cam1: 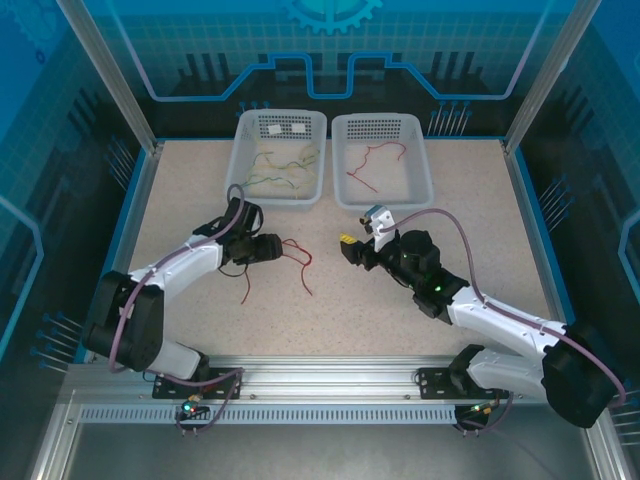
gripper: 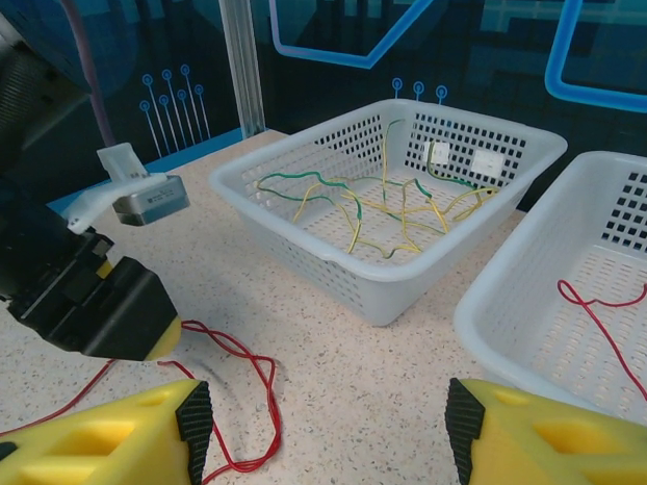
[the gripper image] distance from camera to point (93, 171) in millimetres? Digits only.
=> 671
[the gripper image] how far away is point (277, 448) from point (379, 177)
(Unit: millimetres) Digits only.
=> 422
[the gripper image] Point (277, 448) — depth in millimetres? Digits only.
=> 296
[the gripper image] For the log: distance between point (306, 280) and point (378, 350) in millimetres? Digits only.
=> 109
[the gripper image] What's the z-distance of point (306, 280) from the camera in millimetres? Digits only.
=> 430
